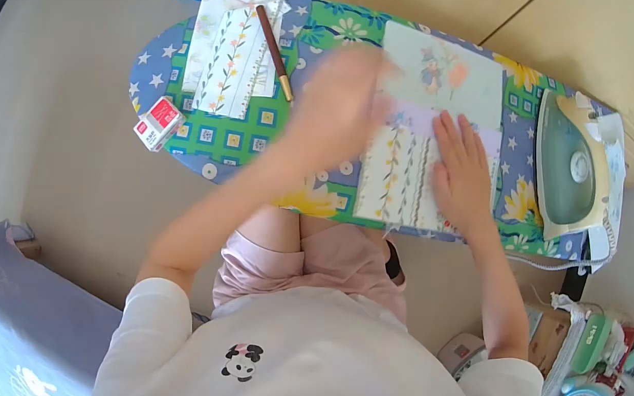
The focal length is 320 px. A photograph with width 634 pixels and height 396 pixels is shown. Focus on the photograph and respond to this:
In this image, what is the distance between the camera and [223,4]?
35.6cm

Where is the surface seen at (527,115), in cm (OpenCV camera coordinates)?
(34.6, -12.3, 41.4)

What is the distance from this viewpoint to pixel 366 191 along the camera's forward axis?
0.388 meters

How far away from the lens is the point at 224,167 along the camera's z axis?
371 millimetres

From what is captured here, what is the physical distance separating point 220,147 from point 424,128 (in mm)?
267

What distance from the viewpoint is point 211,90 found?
1.193ft

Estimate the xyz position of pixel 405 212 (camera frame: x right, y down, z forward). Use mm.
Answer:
(115, 19, 395)

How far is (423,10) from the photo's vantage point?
43.5 cm

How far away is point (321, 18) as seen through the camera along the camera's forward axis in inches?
14.88

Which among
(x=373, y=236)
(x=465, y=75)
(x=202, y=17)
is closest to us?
(x=202, y=17)

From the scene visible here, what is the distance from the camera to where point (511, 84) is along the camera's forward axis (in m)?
0.406

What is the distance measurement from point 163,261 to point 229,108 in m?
0.202

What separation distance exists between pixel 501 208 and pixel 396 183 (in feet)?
0.594

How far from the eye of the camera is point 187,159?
0.363 meters

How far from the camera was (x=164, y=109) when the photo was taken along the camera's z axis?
0.335 meters

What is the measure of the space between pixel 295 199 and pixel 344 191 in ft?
0.200

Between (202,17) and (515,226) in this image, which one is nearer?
(202,17)

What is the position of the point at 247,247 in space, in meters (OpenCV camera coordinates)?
(-0.111, 0.081, 0.496)

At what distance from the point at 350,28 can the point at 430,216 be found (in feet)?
0.894

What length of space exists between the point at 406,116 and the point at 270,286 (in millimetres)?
342

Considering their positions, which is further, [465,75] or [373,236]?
[373,236]

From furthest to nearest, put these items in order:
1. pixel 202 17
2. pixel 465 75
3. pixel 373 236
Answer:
pixel 373 236, pixel 465 75, pixel 202 17
